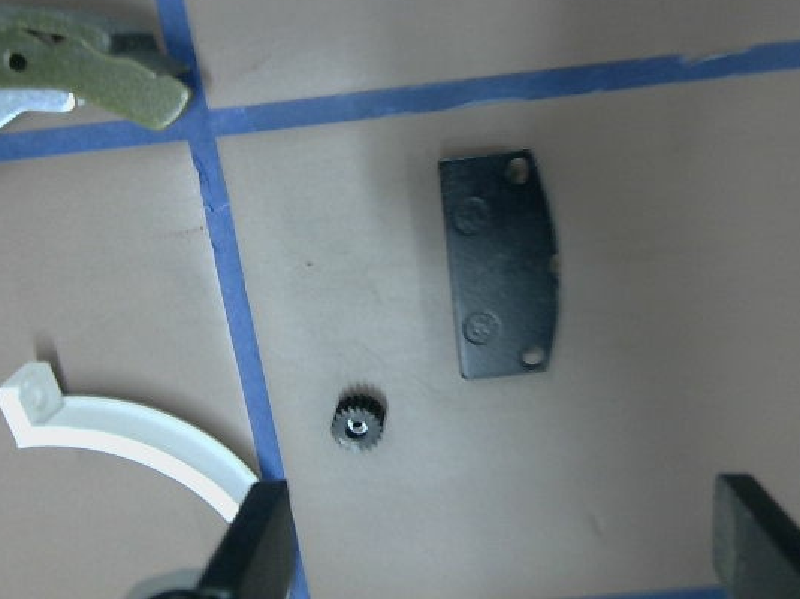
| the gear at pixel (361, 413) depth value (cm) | 28.0 |
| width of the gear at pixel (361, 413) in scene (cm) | 2.0 |
